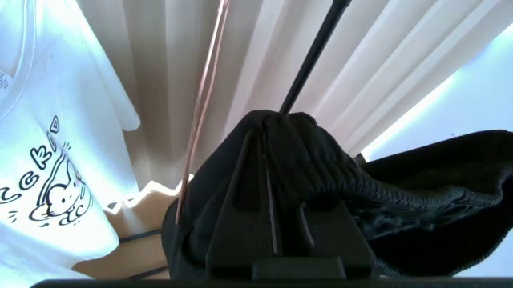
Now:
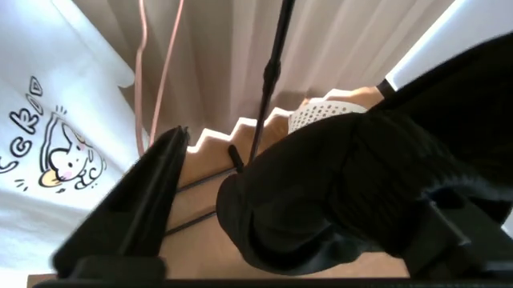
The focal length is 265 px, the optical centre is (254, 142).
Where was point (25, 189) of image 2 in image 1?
[13, 220]
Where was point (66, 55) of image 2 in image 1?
[88, 100]
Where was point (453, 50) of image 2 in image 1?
[418, 138]
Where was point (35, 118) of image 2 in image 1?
[49, 154]
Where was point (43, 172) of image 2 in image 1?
[38, 206]
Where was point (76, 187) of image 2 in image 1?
[60, 223]
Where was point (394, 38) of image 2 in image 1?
[370, 120]
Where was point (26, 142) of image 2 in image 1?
[35, 177]
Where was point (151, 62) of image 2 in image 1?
[156, 111]
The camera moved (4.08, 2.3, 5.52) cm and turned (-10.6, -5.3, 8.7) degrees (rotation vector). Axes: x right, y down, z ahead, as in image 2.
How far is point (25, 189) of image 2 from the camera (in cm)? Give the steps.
Same point in image 1: (13, 220)
Lens distortion: small
Corrected for the turn = (13, 220) rotated by (10.6, 5.3, -8.7) degrees = (73, 195)
Shift in x = 73 - 25 = 48 px
Pixels from centre = 73 - 254 = -181 px
Depth = (focal length * move right - pixels from centre * move ahead) / shift = (265 * 4.08 - (-181) * 5.52) / 48 = (1081.2 - (-999.12)) / 48 = 2080.32 / 48 = 43.3 cm
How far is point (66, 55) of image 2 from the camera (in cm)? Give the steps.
Same point in image 1: (88, 100)
Lens distortion: small
Corrected for the turn = (88, 100) rotated by (10.6, 5.3, -8.7) degrees = (107, 75)
Shift in x = 107 - 66 = 41 px
Pixels from centre = 107 - 254 = -147 px
Depth = (focal length * move right - pixels from centre * move ahead) / shift = (265 * 4.08 - (-147) * 5.52) / 41 = (1081.2 - (-811.44)) / 41 = 1892.64 / 41 = 46.2 cm
